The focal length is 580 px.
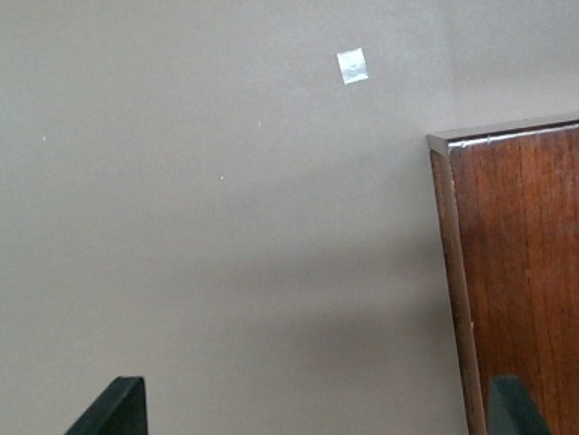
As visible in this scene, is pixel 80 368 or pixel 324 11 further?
pixel 80 368

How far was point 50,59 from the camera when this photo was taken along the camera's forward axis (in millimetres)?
590

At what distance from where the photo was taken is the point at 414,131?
0.54 metres

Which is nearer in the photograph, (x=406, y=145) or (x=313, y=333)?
(x=406, y=145)

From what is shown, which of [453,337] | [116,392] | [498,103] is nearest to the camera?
[116,392]

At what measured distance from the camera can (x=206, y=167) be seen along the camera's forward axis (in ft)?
1.90

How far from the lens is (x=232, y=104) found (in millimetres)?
565

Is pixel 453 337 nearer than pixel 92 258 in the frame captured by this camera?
Yes

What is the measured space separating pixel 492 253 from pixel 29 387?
1.696 ft

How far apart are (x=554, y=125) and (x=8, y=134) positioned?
0.52 meters

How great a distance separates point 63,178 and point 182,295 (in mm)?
166

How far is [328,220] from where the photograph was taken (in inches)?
22.30

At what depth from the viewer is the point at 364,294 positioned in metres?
0.57

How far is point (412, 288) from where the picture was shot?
562mm

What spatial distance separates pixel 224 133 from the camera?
57.1 cm

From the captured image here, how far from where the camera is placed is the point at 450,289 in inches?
20.68

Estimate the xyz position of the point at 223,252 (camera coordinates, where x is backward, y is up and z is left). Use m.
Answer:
(-0.589, -0.033, 0.063)

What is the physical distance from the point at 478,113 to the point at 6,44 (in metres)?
0.47

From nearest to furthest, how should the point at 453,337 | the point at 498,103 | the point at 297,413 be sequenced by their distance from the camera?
the point at 498,103
the point at 453,337
the point at 297,413

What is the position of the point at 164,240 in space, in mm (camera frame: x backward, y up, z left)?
(-598, -21, 122)

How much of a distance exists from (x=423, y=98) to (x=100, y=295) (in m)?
0.38

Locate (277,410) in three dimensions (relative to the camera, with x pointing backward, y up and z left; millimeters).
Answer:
(-604, -192, 10)

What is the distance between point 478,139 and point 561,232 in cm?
7.4
